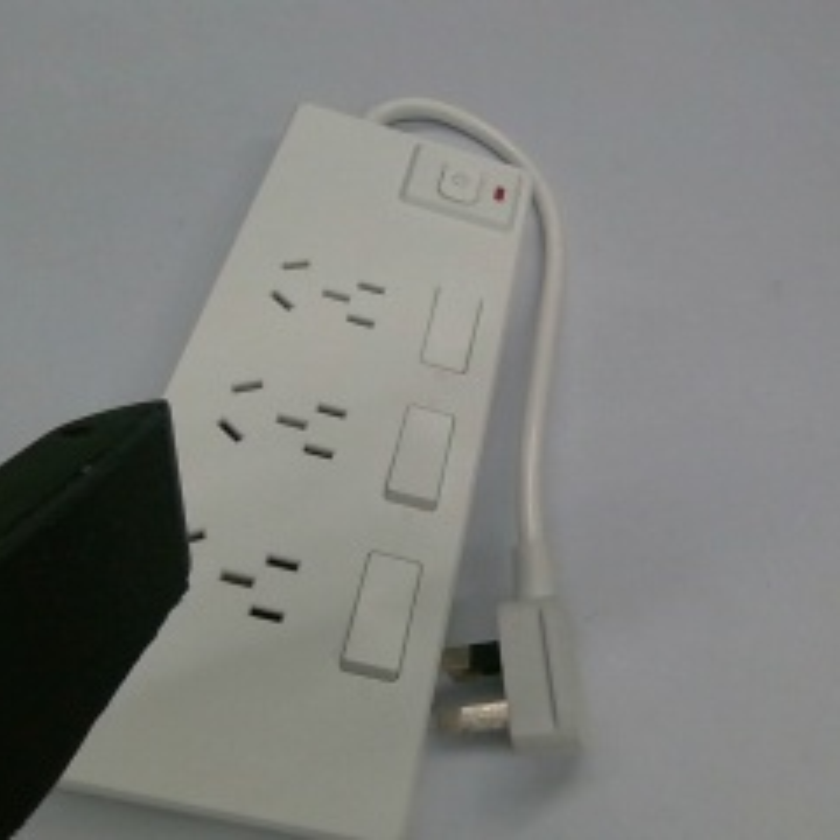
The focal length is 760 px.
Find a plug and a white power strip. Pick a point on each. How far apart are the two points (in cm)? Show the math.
Plug: at (540, 712), depth ~ 17.4 cm
White power strip: at (260, 729), depth ~ 16.7 cm
Difference in the image plane ~ 6.2 cm
Depth difference = 17.4 - 16.7 = 0.7 cm
Distance = sqrt(difference in the image plane**2 + depth difference**2) = sqrt(6.2**2 + 0.7**2) = 6.2 cm
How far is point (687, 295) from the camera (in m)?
0.291
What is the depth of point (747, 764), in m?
0.213
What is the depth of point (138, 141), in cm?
26.4
